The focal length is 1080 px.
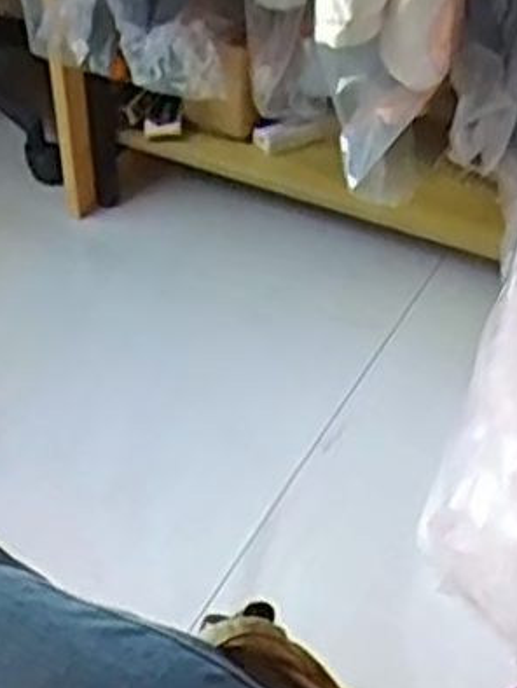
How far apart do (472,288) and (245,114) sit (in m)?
0.428

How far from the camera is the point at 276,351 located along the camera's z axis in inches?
71.66

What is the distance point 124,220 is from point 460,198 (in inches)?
21.16

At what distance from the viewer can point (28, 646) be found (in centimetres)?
47.9

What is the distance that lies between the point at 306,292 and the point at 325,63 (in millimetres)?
588

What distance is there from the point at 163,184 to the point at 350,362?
41.7cm

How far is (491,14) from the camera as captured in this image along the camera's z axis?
1.188 meters

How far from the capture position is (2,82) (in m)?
1.760

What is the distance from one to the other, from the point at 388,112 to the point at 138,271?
0.654 metres

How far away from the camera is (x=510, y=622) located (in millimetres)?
1085

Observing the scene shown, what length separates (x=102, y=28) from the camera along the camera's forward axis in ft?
4.708

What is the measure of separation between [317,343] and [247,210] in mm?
252

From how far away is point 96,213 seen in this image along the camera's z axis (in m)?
1.771

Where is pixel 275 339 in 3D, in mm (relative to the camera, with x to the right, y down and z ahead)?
(29, -7, 1806)

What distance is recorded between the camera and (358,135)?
1.254 metres

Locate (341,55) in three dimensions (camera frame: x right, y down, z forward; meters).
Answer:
(0.092, -0.315, 1.192)

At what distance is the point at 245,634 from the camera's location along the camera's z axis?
0.538 meters

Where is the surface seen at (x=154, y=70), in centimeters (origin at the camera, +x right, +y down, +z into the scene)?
(-12.4, -33.1, 134.5)
